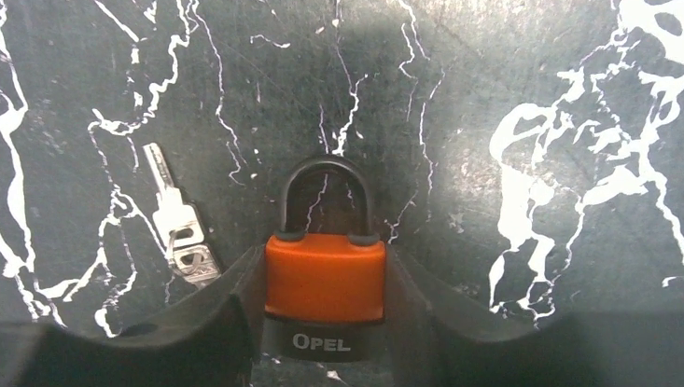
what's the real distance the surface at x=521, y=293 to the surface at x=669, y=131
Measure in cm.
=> They're about 7.2 cm apart.
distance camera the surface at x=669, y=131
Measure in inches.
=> 5.1 in or so.
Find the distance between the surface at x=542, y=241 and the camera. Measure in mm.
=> Its depth is about 145 mm.
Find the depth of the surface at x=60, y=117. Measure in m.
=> 0.147 m from the camera.
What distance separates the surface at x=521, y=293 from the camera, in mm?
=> 152 mm or so.
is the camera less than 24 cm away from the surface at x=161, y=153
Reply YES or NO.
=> YES
